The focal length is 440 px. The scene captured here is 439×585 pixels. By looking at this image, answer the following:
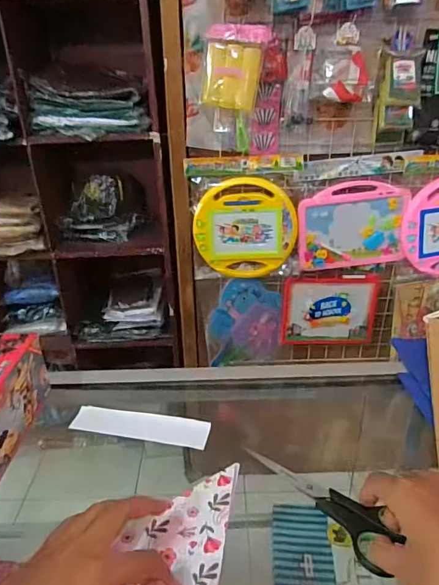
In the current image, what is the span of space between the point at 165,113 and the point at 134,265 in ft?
1.807

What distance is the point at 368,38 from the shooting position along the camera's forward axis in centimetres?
101.3

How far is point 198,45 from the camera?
1033 mm

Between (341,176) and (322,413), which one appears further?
(322,413)

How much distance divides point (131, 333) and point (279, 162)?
70.6 centimetres

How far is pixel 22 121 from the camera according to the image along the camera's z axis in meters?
1.130

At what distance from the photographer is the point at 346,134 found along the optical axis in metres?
1.115

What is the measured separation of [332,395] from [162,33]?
4.048 ft

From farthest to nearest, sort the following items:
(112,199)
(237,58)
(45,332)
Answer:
(45,332), (112,199), (237,58)

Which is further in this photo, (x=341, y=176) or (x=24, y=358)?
(x=341, y=176)

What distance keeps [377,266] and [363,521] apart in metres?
1.028

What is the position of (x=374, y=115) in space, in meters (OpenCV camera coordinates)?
(0.373, -0.427, 1.067)

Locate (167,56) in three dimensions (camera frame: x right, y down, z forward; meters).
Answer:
(-0.122, -0.558, 1.052)

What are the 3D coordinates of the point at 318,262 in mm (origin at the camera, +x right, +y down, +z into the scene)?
(283, -87, 1259)

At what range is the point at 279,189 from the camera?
117.1 centimetres

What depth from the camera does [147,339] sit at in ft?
4.703

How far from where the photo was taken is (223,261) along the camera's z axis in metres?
1.280

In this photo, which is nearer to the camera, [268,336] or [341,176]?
[341,176]

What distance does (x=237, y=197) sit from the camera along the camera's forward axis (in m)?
1.192

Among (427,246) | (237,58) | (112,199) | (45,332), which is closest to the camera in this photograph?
(237,58)

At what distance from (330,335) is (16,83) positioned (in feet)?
3.631

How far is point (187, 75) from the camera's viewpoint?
3.489 feet

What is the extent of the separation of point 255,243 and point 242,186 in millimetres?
160
